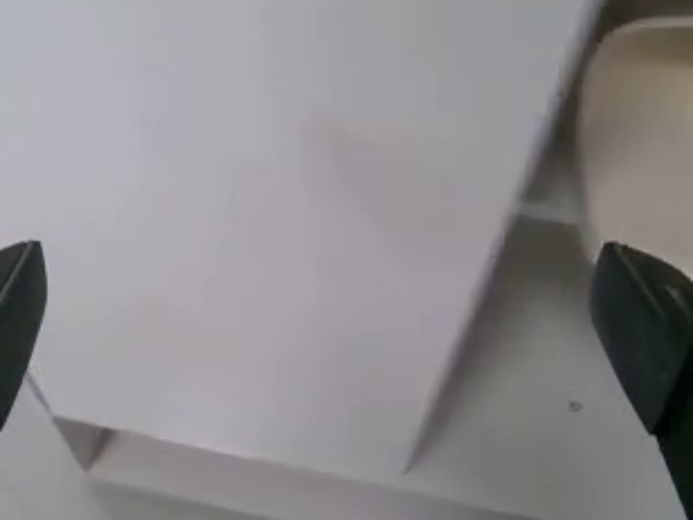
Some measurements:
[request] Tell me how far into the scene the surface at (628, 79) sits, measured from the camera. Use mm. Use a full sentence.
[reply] From the viewpoint of this photo, the surface at (628, 79) is 339 mm away.
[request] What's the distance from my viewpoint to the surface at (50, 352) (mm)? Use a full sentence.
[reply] Looking through the camera, the surface at (50, 352) is about 375 mm away.
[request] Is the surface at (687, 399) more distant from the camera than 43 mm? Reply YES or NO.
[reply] YES.
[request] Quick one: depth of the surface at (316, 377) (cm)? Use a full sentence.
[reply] The camera is separated from the surface at (316, 377) by 35.2 cm.
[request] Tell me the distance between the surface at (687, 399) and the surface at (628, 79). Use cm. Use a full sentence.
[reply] The vector from the surface at (687, 399) to the surface at (628, 79) has a length of 26.6 cm.
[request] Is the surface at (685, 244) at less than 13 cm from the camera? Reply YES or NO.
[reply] NO.
